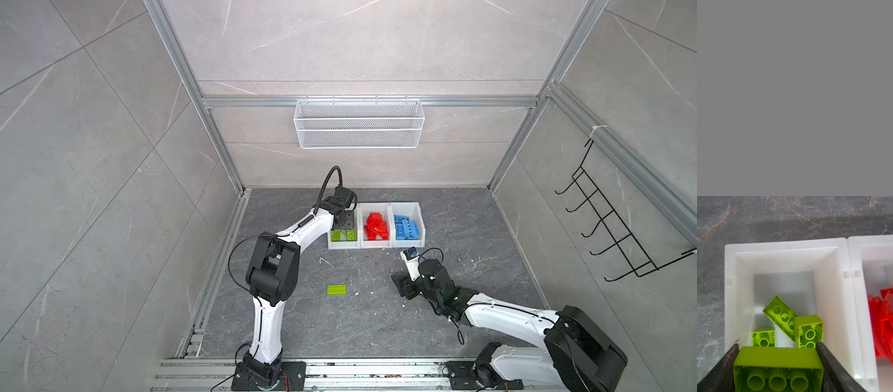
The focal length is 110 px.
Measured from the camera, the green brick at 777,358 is 7.3 centimeters away.
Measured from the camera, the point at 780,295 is 17.6 centimeters away.
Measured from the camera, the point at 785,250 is 10.5 centimeters away.
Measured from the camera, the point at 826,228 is 20.0 centimeters away.
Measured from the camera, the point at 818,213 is 20.0 centimeters away.
